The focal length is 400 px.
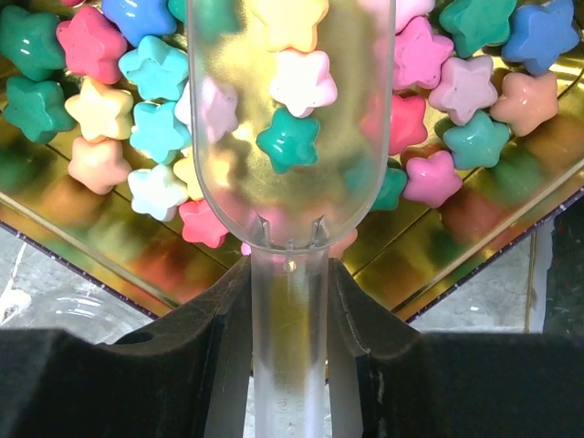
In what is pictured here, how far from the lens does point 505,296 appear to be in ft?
0.656

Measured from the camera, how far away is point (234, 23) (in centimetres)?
10.1

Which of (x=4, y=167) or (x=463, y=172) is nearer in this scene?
(x=4, y=167)

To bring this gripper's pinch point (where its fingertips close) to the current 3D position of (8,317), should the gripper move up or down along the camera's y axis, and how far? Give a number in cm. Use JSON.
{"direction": "down", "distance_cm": 3.4}

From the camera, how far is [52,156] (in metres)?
0.159

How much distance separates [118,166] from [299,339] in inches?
3.78

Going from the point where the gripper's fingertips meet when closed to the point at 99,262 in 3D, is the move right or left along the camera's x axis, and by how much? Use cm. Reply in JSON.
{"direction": "left", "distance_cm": 6.6}

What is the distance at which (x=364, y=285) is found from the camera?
0.584ft

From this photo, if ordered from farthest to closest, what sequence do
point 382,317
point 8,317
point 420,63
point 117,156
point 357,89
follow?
point 8,317 → point 117,156 → point 420,63 → point 357,89 → point 382,317

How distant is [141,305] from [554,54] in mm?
164

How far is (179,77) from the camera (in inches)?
5.40

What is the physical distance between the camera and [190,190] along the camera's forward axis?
15.8cm

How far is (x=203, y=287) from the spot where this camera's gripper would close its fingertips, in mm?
40

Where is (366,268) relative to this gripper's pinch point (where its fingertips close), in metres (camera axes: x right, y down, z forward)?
(0.035, 0.005, 0.035)

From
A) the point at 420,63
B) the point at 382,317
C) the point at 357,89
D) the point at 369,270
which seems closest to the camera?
the point at 382,317

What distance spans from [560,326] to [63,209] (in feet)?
0.694

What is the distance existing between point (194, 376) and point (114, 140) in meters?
0.118

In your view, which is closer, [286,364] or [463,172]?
[286,364]

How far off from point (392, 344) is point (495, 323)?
169 millimetres

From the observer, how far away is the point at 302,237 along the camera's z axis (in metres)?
0.118

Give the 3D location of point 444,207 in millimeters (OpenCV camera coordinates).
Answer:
(65, -5, 165)

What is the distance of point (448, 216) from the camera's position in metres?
0.159

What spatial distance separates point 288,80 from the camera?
0.103 meters

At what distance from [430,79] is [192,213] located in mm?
103

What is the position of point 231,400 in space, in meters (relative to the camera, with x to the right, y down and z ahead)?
(-0.014, 0.041, 0.090)

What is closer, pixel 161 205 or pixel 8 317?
pixel 161 205

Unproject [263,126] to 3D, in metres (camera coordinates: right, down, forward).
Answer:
(-0.008, -0.025, 0.108)
